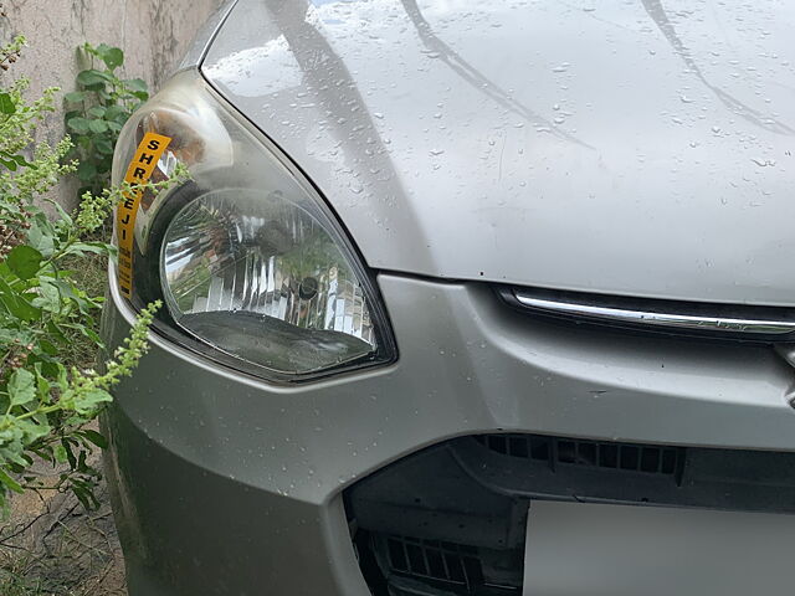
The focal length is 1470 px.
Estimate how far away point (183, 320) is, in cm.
166.3
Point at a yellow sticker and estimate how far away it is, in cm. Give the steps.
Pixel: (132, 204)
Opposite edges: (122, 294), (150, 133)
Span in pixels = sqrt((150 - 122)^2 + (294 - 133)^2) = 163 px
Actual span ≈ 19.3 cm
Depth = focal length * actual span / span in pixels = 1470 * 19.3 / 163 = 174.1 cm
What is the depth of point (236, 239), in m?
1.66
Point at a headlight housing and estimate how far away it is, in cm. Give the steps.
Pixel: (245, 248)
Opposite edges: (140, 109), (337, 370)
Span in pixels = sqrt((337 - 140)^2 + (370 - 109)^2) = 327 px
Actual span ≈ 36.7 cm
Depth = focal length * actual span / span in pixels = 1470 * 36.7 / 327 = 165.0 cm
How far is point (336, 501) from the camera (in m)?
1.57
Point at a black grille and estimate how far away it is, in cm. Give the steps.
Pixel: (589, 452)
Opposite edges: (475, 437), (683, 462)
Span in pixels = sqrt((683 - 475)^2 + (462 - 437)^2) = 209 px
Actual span ≈ 23.0 cm
Depth = focal length * actual span / span in pixels = 1470 * 23.0 / 209 = 161.8 cm
